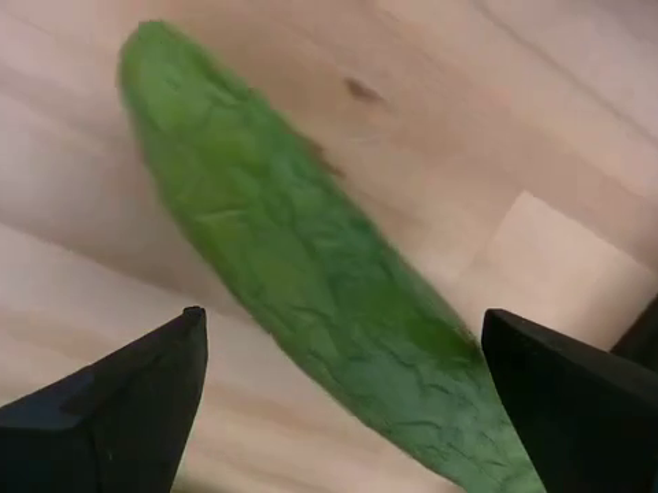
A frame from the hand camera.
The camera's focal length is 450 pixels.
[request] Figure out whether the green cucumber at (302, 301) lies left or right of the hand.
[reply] That's left.
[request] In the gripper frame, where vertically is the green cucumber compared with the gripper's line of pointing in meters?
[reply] 0.012m up in the tool frame.
